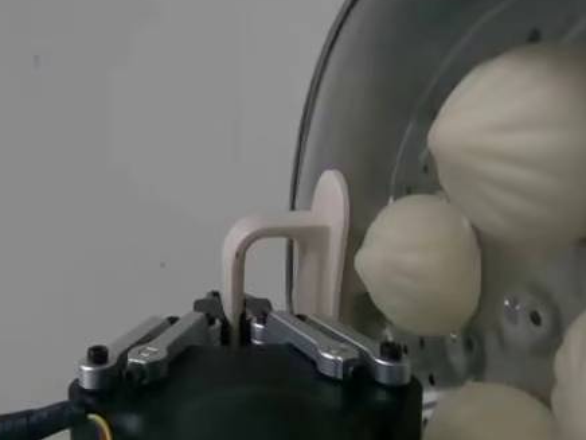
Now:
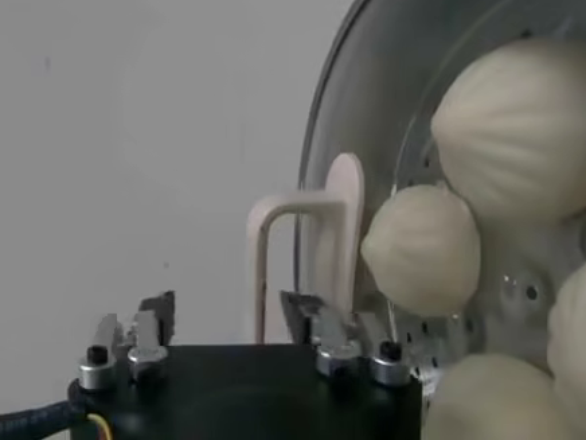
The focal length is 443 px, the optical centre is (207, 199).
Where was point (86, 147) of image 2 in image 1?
[76, 146]
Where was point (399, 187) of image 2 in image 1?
[397, 196]
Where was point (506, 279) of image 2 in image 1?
[506, 303]
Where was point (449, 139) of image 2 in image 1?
[446, 153]
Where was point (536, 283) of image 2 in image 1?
[541, 308]
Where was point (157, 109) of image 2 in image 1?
[149, 107]
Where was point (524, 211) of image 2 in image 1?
[529, 235]
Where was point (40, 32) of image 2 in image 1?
[28, 28]
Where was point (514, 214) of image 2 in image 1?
[517, 237]
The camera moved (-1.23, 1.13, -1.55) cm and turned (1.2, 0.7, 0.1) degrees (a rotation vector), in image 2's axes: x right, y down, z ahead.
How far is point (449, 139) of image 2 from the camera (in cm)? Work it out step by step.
Same point in image 1: (446, 153)
Lens distortion: small
Corrected for the turn = (446, 153) rotated by (-1.2, -0.7, -0.1) degrees = (439, 162)
Parallax in y = 162 - 139 = 23 px
Pixels from centre = 162 - 199 = -37 px
Depth = (focal length * move down - pixels from centre * move ahead) / parallax = (443 * 1.13 - (-37) * (-1.55)) / 23 = (500.59 - 57.35) / 23 = 443.24 / 23 = 19.3 cm
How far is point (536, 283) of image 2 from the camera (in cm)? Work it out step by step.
Same point in image 1: (541, 308)
Lens distortion: small
Corrected for the turn = (541, 308) rotated by (-1.2, -0.7, -0.1) degrees = (535, 316)
Parallax in y = 316 - 283 = 33 px
Pixels from centre = 316 - 199 = 117 px
Depth = (focal length * move down - pixels from centre * move ahead) / parallax = (443 * 1.13 - 117 * (-1.55)) / 33 = (500.59 - (-181.35)) / 33 = 681.94 / 33 = 20.7 cm
